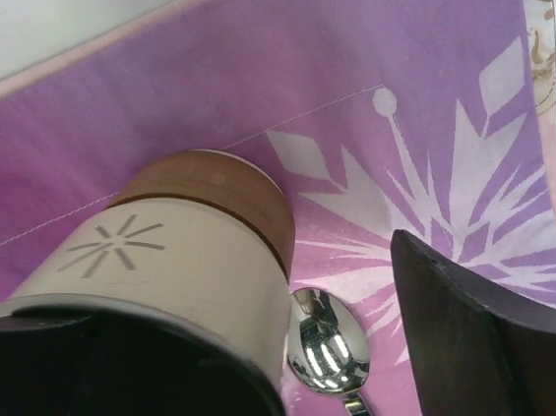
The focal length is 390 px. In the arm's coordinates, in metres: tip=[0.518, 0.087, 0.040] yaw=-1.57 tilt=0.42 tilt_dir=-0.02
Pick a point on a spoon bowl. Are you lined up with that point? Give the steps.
Spoon bowl: pixel (327, 342)
Where the gripper would land: (304, 216)
Gap right in the image ≈ 0.012 m
Gap up in the image ≈ -0.076 m
Image right, in the arm's axes = (cos(yaw), sin(yaw)) = (cos(-1.57), sin(-1.57)) = (0.001, -1.000)
Image up, in the arm's axes = (-sin(yaw), cos(yaw)) = (1.000, 0.001)
Move = gap right × image right + gap up × image up = 0.012 × (0.001, -1.000) + (-0.076) × (1.000, 0.001) = (-0.076, -0.012) m
New position = tip + move = (0.518, 0.087) + (-0.076, -0.012) = (0.442, 0.075) m
Distance to move = √((-0.076)² + (-0.012)²) = 0.077 m
Lined up (within 0.02 m)? 0.077 ≥ 0.02, so no
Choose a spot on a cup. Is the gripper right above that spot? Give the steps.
Cup: pixel (166, 239)
Where the gripper would land: (304, 216)
Gap right in the image ≈ -0.033 m
Gap up in the image ≈ 0.029 m (measured parallel to the ground, though from here the point appears below the landing spot)
Image right, in the arm's axes = (cos(yaw), sin(yaw)) = (cos(-1.57), sin(-1.57)) = (0.001, -1.000)
Image up, in the arm's axes = (-sin(yaw), cos(yaw)) = (1.000, 0.001)
Move = gap right × image right + gap up × image up = -0.033 × (0.001, -1.000) + 0.029 × (1.000, 0.001) = (0.029, 0.033) m
New position = tip + move = (0.518, 0.087) + (0.029, 0.033) = (0.547, 0.120) m
Distance to move = √(0.029² + 0.033²) = 0.044 m
Lined up (within 0.02 m)? 0.044 ≥ 0.02, so no
